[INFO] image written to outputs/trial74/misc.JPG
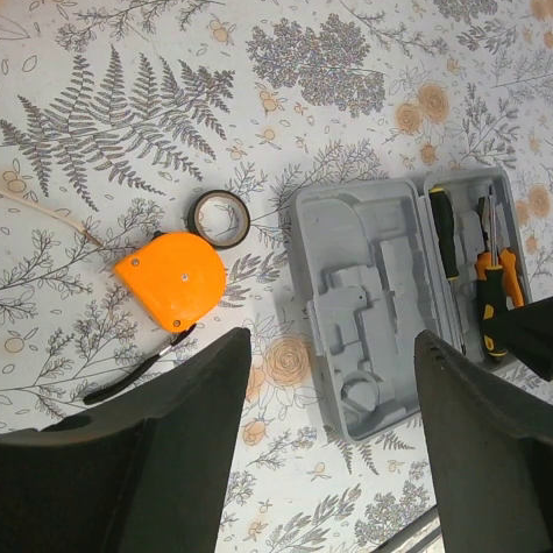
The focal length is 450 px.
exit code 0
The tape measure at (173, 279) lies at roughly 29 centimeters from the camera.
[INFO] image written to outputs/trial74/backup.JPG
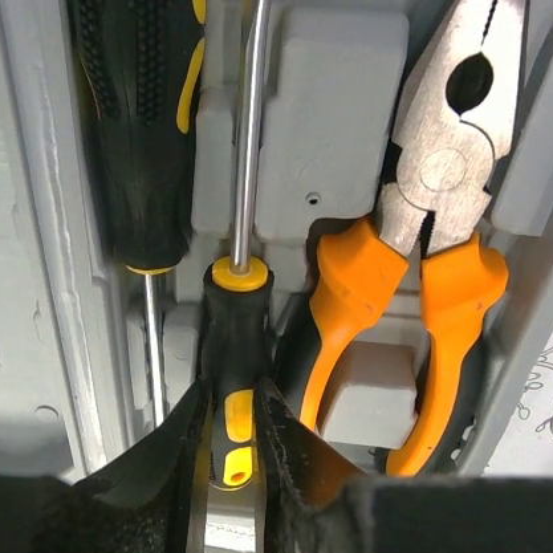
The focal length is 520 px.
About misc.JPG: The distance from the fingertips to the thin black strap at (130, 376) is 19 centimeters.
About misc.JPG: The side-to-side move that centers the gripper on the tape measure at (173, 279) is 10 centimeters to the left.
